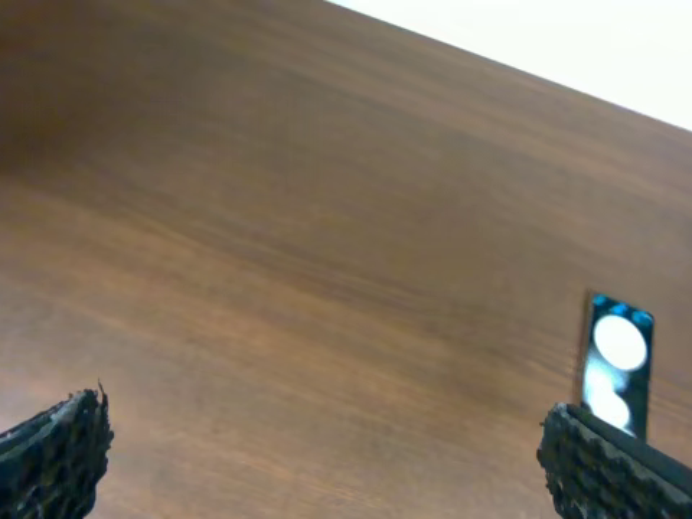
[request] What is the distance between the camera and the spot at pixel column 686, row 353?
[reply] about 51.1 centimetres
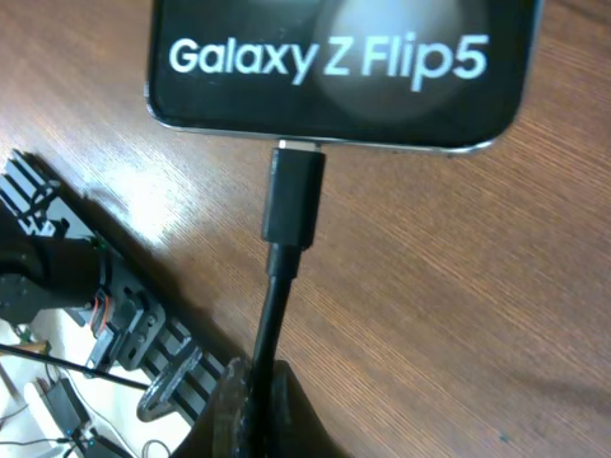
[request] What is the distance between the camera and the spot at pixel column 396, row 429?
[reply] about 28.5 centimetres
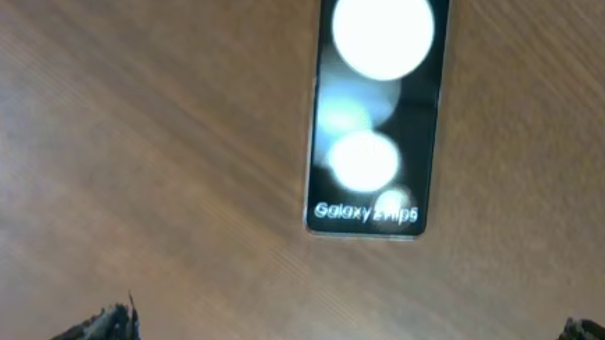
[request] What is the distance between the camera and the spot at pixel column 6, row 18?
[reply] about 25.1 centimetres
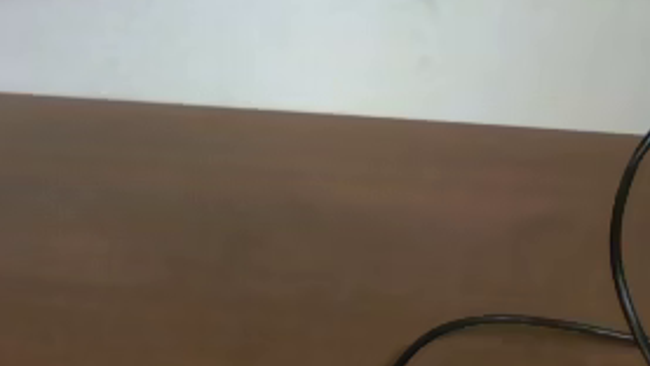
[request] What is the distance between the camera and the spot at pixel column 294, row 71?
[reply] about 64.1 centimetres
